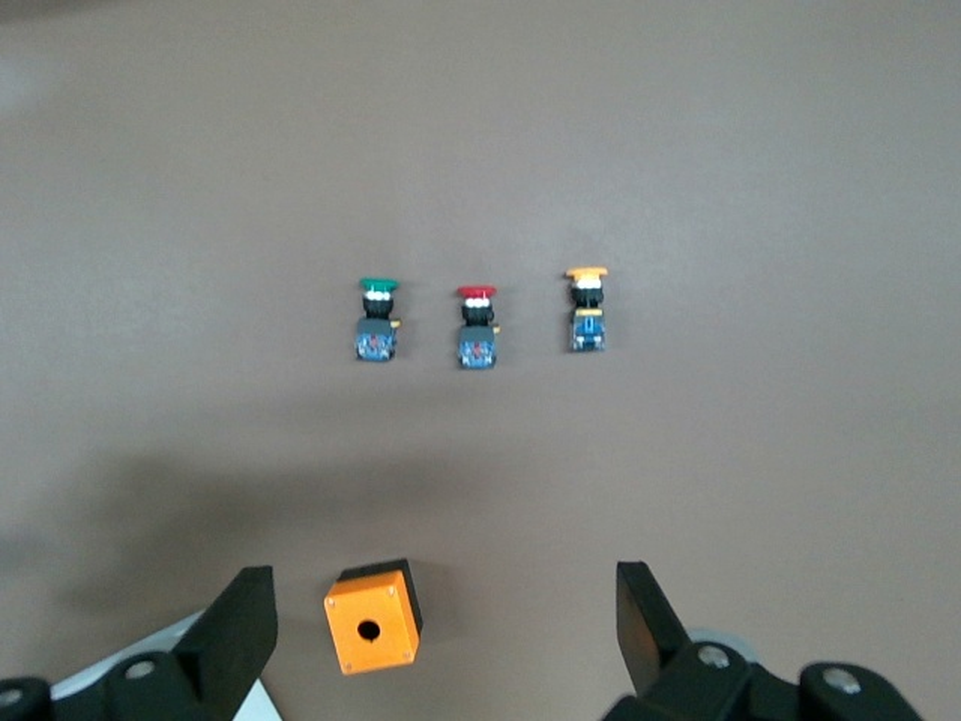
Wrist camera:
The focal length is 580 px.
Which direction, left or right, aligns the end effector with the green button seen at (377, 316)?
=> Left.
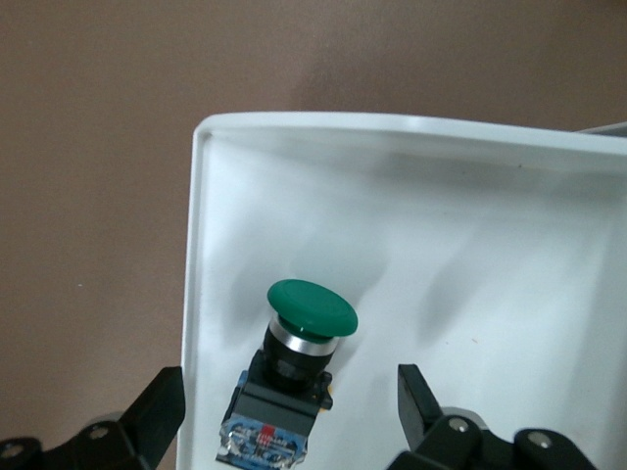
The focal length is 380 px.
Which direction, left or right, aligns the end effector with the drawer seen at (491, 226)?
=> Right.
